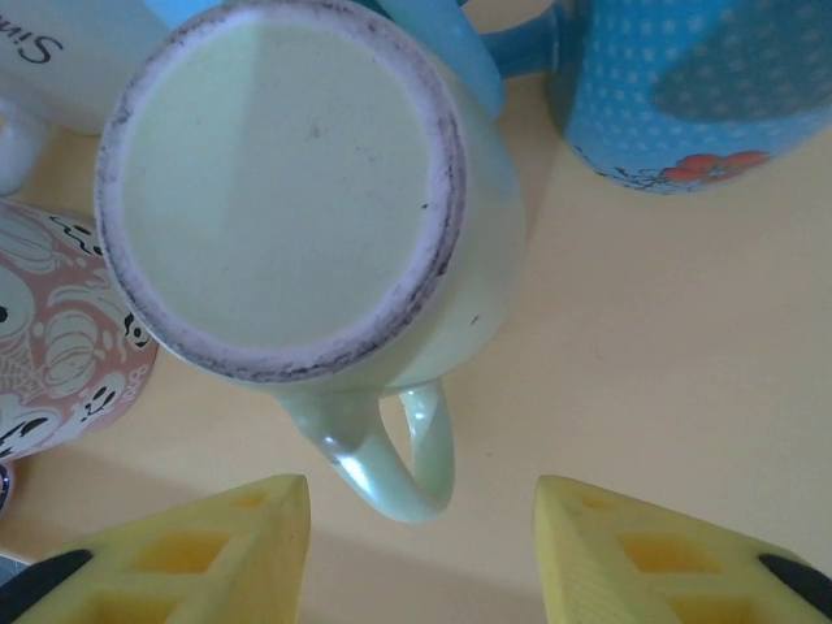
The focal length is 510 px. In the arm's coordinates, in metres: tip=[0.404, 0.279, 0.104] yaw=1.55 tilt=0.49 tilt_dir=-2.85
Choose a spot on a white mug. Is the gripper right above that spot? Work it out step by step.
White mug: pixel (70, 52)
Where the gripper would land: (461, 415)
Error right in the image ≈ -0.105 m
Error up in the image ≈ 0.108 m
Image right, in the arm's axes = (cos(yaw), sin(yaw)) = (cos(1.55), sin(1.55)) = (0.021, 1.000)
Image up, in the arm's axes = (-sin(yaw), cos(yaw)) = (-1.000, 0.021)
Move = error right × image right + error up × image up = -0.105 × (0.021, 1.000) + 0.108 × (-1.000, 0.021) = (-0.110, -0.103) m
Goal = tip + move = (0.404, 0.279) + (-0.110, -0.103) = (0.294, 0.176) m
Distance to move = √((-0.110)² + (-0.103)²) = 0.151 m
Lined up (within 0.02 m)? 0.151 ≥ 0.02, so no
